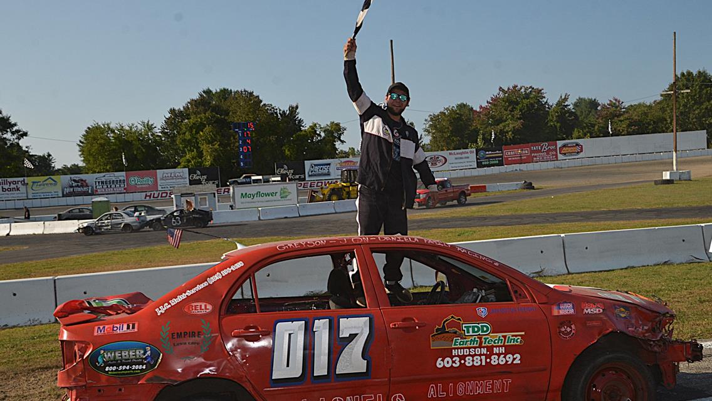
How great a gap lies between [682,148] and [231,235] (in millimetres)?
53543

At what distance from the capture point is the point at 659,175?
41438mm

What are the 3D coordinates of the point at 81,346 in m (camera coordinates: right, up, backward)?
(-1.50, -0.80, -3.39)

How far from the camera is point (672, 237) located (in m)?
10.6

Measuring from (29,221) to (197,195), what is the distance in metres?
11.4

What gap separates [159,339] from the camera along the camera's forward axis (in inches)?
134

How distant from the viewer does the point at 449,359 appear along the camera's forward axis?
12.0 ft

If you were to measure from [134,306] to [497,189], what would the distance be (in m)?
36.4

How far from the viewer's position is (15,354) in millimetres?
6520

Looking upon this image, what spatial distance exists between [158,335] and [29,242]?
79.9 ft

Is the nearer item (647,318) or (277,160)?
(647,318)

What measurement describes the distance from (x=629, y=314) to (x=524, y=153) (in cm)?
5505

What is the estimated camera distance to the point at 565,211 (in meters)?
22.5

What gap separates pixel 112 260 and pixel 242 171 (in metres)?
47.4

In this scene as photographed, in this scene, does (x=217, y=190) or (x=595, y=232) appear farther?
(x=217, y=190)

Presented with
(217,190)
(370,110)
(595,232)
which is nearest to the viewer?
(370,110)

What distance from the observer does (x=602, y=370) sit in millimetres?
3902

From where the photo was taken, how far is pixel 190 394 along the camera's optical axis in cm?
338

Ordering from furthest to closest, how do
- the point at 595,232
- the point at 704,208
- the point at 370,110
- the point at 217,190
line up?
the point at 217,190 > the point at 704,208 > the point at 595,232 > the point at 370,110

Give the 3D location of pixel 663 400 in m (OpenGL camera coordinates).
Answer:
(2.15, -1.40, -4.34)

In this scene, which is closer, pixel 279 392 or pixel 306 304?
pixel 279 392

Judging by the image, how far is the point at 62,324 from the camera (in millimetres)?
3520

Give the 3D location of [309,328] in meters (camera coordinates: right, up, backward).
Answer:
(-0.26, -0.72, -3.52)
